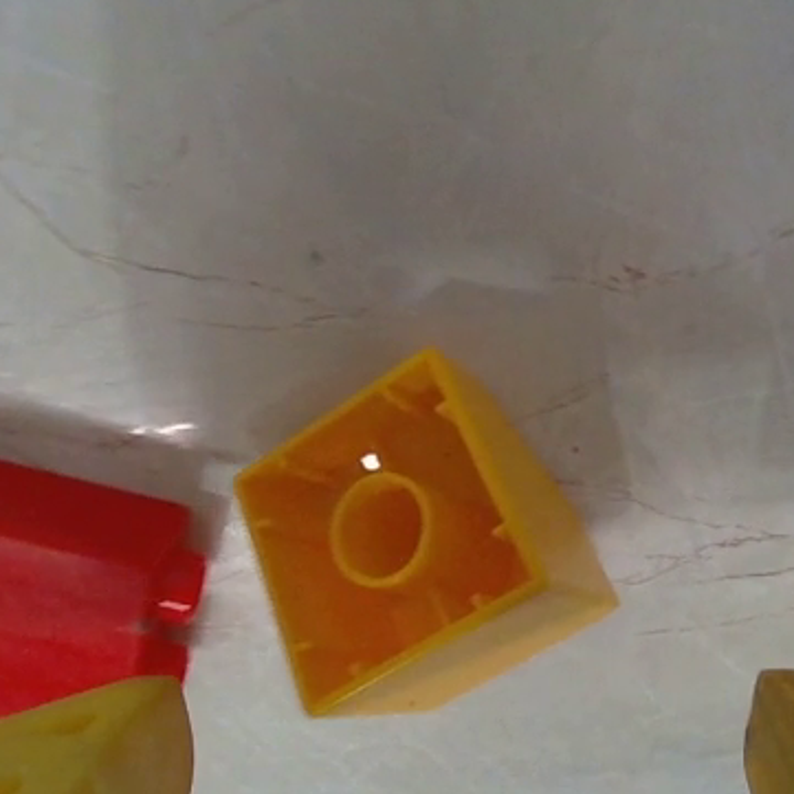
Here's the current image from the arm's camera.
**what's the in-plane offset to the tilted yellow-orange hollow brick from the tool tip's line**
left: 0.7 centimeters / up: 1.1 centimeters

**what's the in-plane offset to the smooth red block from the tool tip's line**
left: 5.8 centimeters / up: 0.5 centimeters

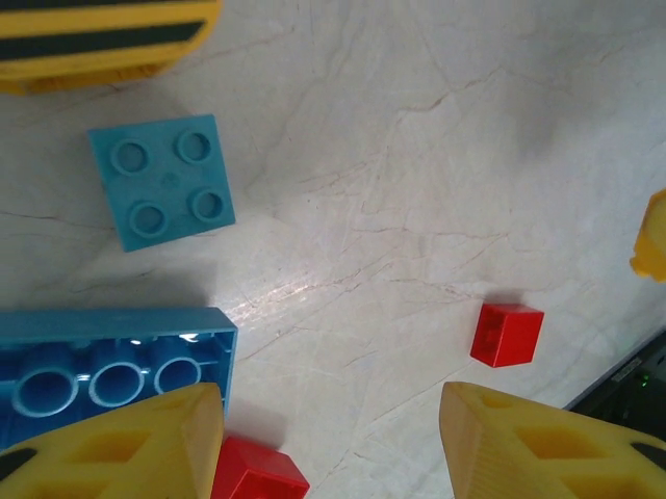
**what's the in-plane offset to the red lego near (255,473) from the tool tip's line**
left: 2.5 centimeters / down: 5.7 centimeters

**what's the in-plane offset to the square blue lego near (161,182) from the tool tip's line**
left: 4.4 centimeters / up: 4.2 centimeters

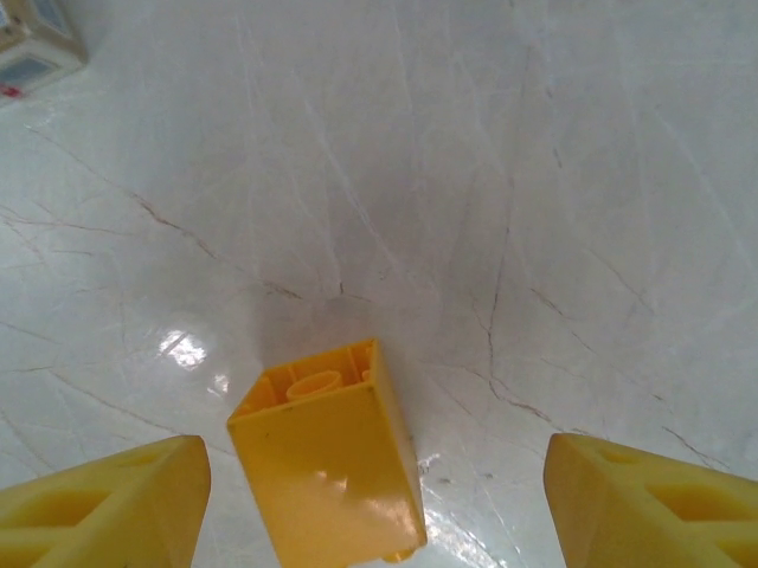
**what's the in-plane offset to the yellow-orange brick near (326,468) from the tool tip's line**
left: 1.0 centimeters / down: 0.1 centimeters

